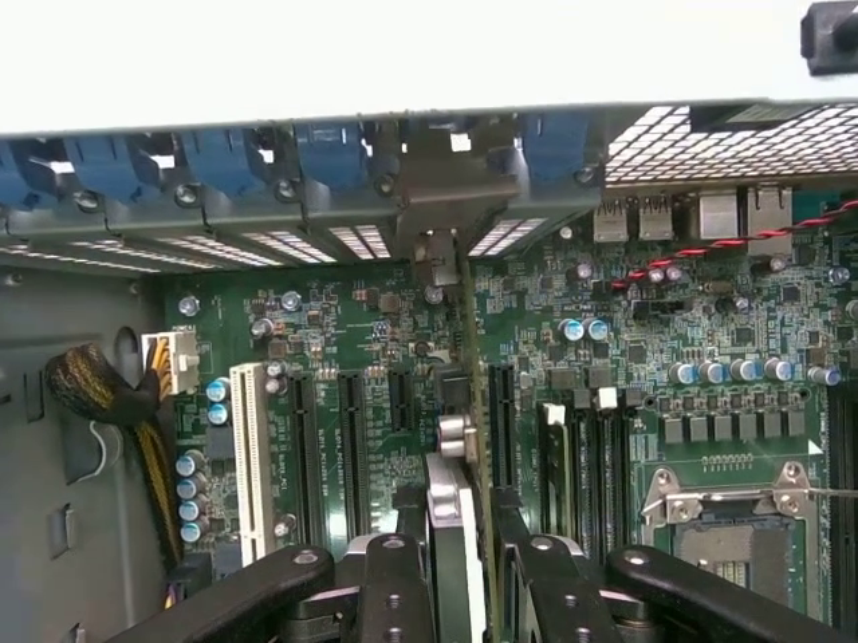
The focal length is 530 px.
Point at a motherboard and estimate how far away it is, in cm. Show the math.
Location: (653, 402)
Endpoints: (200, 377), (828, 424)
Apparent span = √((828 - 200)² + (424 - 377)²) = 630 px
True span ≈ 26.5 cm
Depth = focal length · true span / apparent span = 530 · 26.5 / 630 = 22.3 cm
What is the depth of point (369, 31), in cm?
6.6
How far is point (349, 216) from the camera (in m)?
0.111
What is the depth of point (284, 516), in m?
0.217
